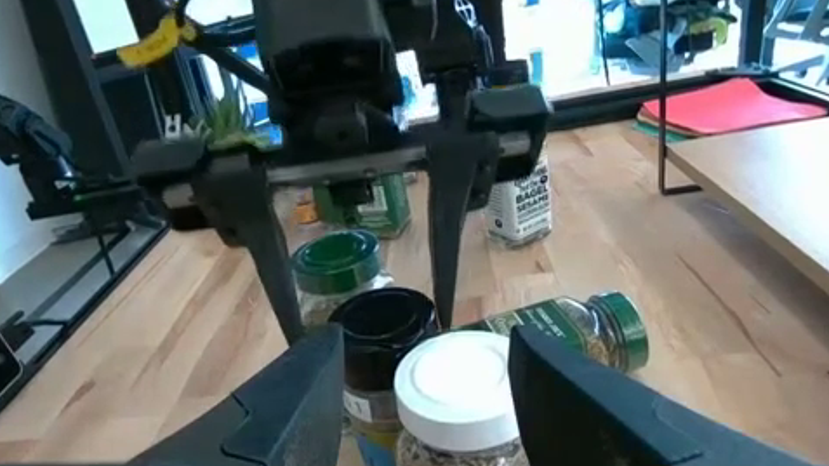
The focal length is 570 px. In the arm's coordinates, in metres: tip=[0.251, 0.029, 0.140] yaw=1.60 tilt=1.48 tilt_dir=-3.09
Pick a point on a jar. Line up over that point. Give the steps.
Jar: pixel (381, 345)
Going straight down, the gripper lands: below the image
Gap right in the image ≈ -0.020 m
Gap up in the image ≈ 0.081 m
Image right, in the arm's axes = (cos(yaw), sin(yaw)) = (cos(1.60), sin(1.60)) = (-0.029, 1.000)
Image up, in the arm's axes = (-sin(yaw), cos(yaw)) = (-1.000, -0.029)
Move = gap right × image right + gap up × image up = -0.020 × (-0.029, 1.000) + 0.081 × (-1.000, -0.029) = (-0.080, -0.022) m
Target = tip + move = (0.251, 0.029) + (-0.080, -0.022) = (0.171, 0.007) m
Length of the move = √((-0.080)² + (-0.022)²) = 0.083 m
Lined up to begin with (within 0.02 m)? 0.083 ≥ 0.02, so no
